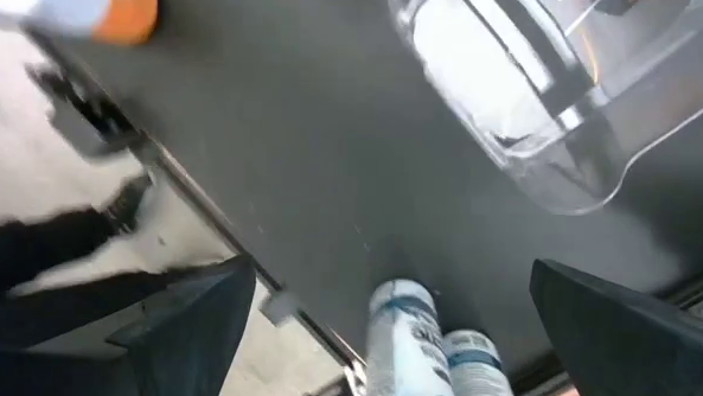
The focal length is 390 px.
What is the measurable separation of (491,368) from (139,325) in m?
0.31

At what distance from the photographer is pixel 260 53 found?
1.033 ft

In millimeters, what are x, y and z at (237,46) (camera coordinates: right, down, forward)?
(-93, -124, 316)

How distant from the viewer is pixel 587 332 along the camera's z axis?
0.08m

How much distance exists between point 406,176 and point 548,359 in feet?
0.73

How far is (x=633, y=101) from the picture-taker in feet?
0.95

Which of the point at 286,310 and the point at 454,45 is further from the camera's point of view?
the point at 286,310

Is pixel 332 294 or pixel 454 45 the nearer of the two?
pixel 454 45

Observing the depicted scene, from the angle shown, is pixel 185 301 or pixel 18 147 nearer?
pixel 185 301

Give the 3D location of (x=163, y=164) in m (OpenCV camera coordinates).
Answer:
(-0.171, -0.031, 0.350)

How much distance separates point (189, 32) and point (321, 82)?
0.12 meters

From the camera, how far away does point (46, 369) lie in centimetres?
4.4

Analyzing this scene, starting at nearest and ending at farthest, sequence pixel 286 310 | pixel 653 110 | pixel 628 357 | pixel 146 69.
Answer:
pixel 628 357 → pixel 653 110 → pixel 146 69 → pixel 286 310

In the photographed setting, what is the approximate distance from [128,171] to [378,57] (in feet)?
4.14

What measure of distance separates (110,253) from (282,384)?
78.7 centimetres

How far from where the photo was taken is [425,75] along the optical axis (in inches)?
11.95

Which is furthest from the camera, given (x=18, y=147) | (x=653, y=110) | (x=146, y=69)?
(x=18, y=147)

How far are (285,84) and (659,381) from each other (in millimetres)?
303

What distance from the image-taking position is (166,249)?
1348 millimetres

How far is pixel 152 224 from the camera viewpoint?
1334 millimetres

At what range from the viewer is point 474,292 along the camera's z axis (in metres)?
0.34

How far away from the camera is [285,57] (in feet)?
1.03

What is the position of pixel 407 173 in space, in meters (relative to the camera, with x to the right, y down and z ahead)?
(0.047, -0.020, 0.325)
